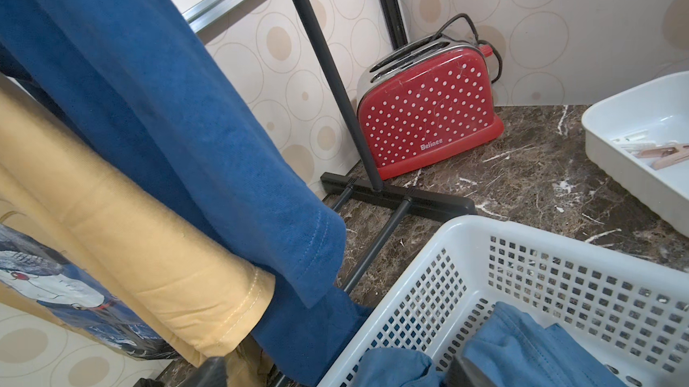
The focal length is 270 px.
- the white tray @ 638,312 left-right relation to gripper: right
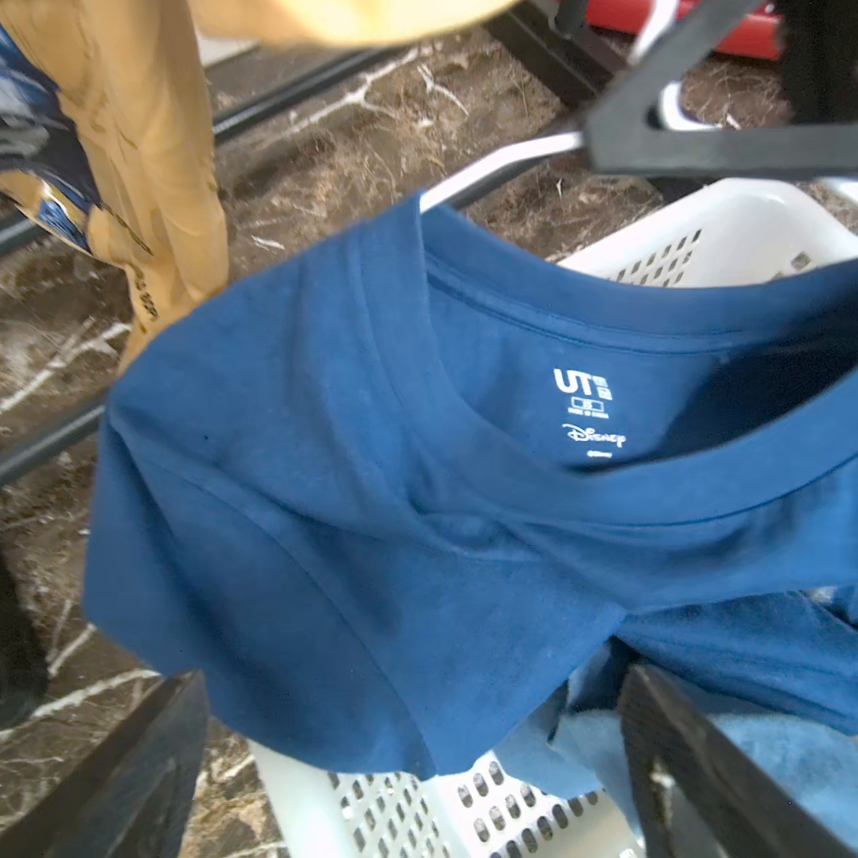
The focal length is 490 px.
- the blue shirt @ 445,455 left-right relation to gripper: right
